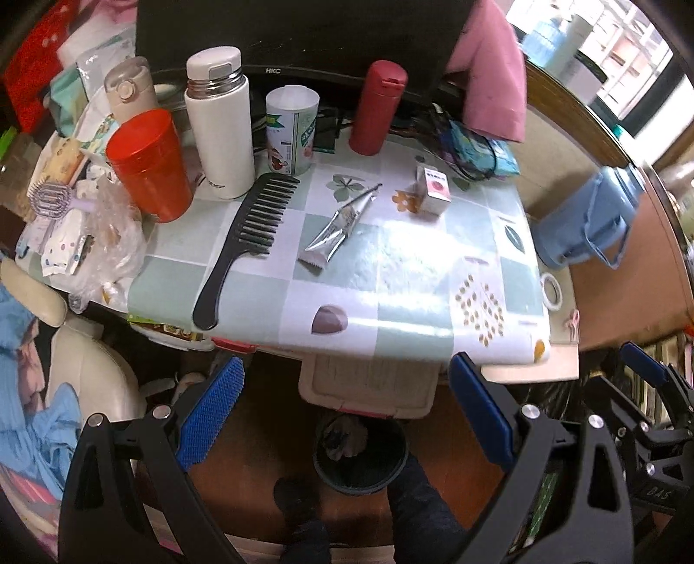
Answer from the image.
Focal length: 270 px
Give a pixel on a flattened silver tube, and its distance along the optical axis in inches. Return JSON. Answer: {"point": [336, 228], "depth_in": 13.0}
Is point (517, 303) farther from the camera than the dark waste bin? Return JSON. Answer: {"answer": false}
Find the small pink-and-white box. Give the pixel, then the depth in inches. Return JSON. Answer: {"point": [433, 190], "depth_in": 13.9}
